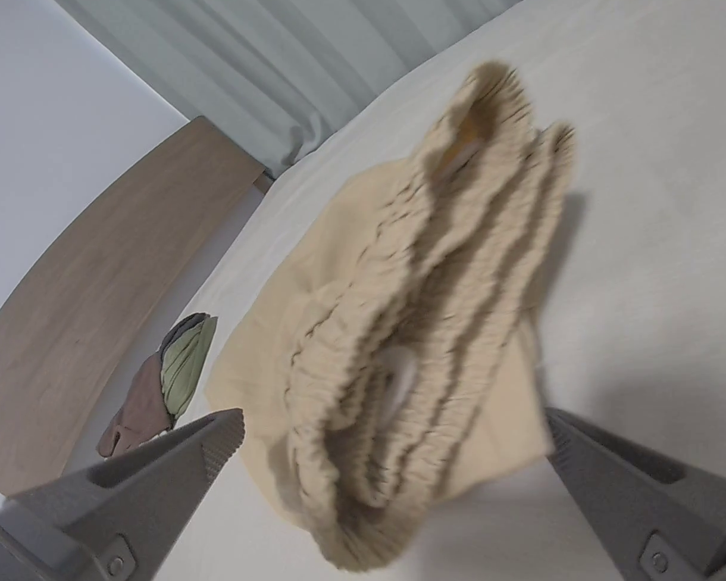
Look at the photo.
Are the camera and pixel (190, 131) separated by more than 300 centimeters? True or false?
False.
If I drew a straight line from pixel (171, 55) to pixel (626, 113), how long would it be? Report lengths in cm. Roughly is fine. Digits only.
146
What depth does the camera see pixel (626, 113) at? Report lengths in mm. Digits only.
121
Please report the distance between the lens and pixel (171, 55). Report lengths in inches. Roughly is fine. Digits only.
36
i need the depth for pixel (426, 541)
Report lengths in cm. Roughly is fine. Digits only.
9
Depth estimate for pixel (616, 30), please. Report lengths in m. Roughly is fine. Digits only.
0.17
